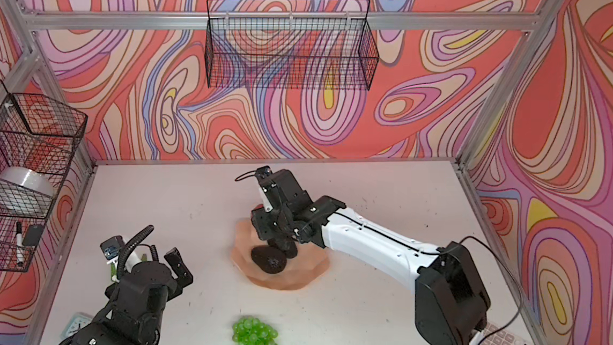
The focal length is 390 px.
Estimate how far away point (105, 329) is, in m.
0.535
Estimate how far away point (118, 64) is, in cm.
102.6
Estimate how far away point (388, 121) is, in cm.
117.9
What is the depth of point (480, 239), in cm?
107.0
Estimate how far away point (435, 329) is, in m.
0.529
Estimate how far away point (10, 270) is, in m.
0.698
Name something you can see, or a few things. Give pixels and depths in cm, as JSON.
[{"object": "green grape bunch", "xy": [251, 334], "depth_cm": 83.5}, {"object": "silver tape roll", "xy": [15, 190], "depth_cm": 70.8}, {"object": "back wire basket", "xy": [314, 44], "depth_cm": 100.0}]
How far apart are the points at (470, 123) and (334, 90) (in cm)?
44.2
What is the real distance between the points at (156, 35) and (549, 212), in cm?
102.1
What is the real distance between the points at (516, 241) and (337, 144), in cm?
55.6
